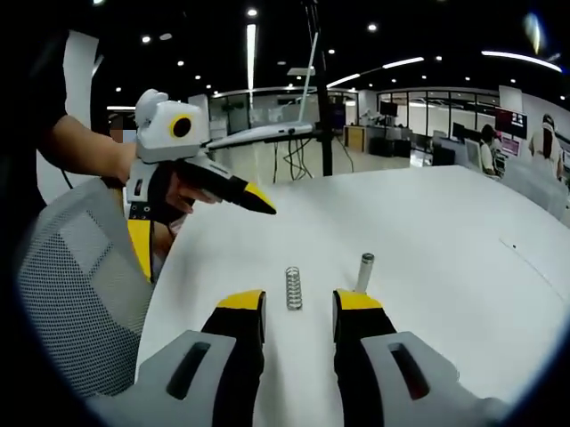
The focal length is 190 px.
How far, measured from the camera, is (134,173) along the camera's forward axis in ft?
0.448

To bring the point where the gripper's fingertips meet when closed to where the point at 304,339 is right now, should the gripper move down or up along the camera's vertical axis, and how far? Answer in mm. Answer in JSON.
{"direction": "down", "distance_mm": 52}

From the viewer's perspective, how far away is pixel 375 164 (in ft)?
12.467

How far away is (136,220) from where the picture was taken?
110mm

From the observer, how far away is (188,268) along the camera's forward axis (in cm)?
22.3

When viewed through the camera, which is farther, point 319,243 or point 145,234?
point 319,243

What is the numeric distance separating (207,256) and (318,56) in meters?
0.606

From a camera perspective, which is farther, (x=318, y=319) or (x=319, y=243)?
(x=319, y=243)

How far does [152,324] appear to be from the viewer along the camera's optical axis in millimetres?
133

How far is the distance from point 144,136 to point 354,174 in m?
0.544

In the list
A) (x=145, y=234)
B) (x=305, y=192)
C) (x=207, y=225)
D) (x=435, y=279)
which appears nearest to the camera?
(x=145, y=234)

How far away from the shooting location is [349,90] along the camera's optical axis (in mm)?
4939

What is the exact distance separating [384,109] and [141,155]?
5116 mm

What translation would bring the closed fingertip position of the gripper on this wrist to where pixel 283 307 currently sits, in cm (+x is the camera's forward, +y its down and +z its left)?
(4.6, 3.6, 1.3)

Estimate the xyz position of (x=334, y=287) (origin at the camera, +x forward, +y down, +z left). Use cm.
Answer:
(18.9, 8.5, -4.5)

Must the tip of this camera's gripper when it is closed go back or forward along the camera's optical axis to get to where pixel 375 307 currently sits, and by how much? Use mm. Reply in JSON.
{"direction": "back", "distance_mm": 49}

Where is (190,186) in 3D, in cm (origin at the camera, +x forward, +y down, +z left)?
(22.4, -3.1, 13.7)

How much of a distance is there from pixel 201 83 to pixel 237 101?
1.312m

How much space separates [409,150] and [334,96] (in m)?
2.772

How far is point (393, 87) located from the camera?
4455 millimetres

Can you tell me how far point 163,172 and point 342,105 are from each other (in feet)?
19.915

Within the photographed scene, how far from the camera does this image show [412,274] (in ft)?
0.613

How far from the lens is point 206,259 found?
0.241 m

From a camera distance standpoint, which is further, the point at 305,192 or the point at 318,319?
the point at 305,192

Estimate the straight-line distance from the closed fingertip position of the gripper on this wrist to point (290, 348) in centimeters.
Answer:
5.7

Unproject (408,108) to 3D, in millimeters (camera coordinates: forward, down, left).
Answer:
(4396, -3107, -3568)

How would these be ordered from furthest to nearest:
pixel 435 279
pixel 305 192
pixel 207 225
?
pixel 305 192, pixel 207 225, pixel 435 279
